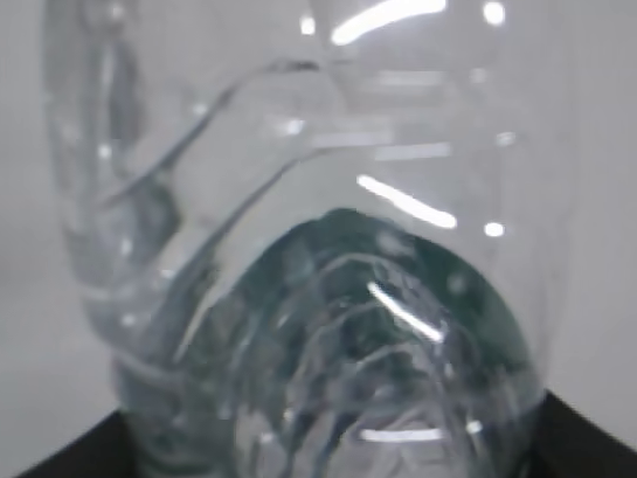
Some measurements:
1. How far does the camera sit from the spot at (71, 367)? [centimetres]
around 24.6 centimeters
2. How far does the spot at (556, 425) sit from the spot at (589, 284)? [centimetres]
around 35.2 centimeters
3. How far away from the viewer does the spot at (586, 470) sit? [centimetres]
around 6.9 centimeters
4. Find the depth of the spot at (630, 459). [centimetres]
around 7.2 centimeters
